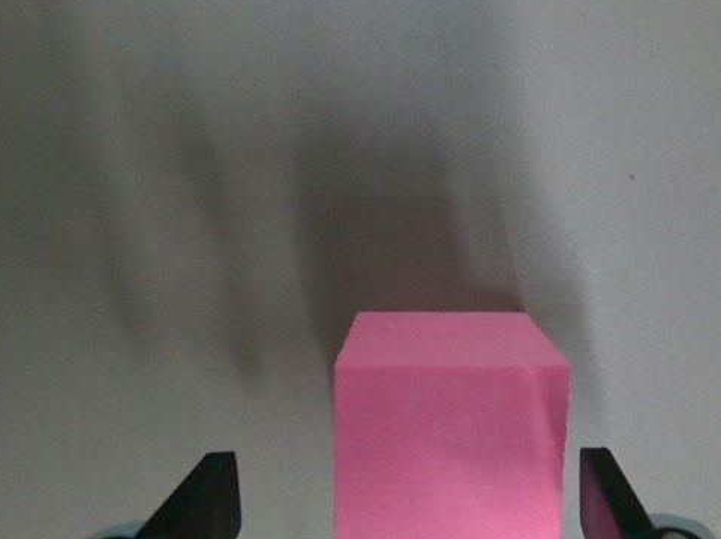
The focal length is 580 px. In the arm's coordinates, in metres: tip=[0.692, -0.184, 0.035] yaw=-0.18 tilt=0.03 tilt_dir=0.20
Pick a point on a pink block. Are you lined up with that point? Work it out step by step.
Pink block: at (453, 400)
Where the gripper would land: (410, 457)
Error right in the picture: about 0.011 m
Error up in the picture: about 0.024 m
Picture right, in the arm's axes = (cos(yaw), sin(yaw)) = (cos(-0.18), sin(-0.18)) = (0.984, -0.179)
Picture up, in the arm's axes = (-sin(yaw), cos(yaw)) = (0.179, 0.984)
Move = error right * picture right + error up * picture up = 0.011 * (0.984, -0.179) + 0.024 * (0.179, 0.984) = (0.015, 0.022) m
Goal = tip + move = (0.692, -0.184) + (0.015, 0.022) = (0.707, -0.162) m
Length of the move = sqrt(0.015^2 + 0.022^2) = 0.027 m
Lined up (within 0.02 m)? 0.027 >= 0.02, so no
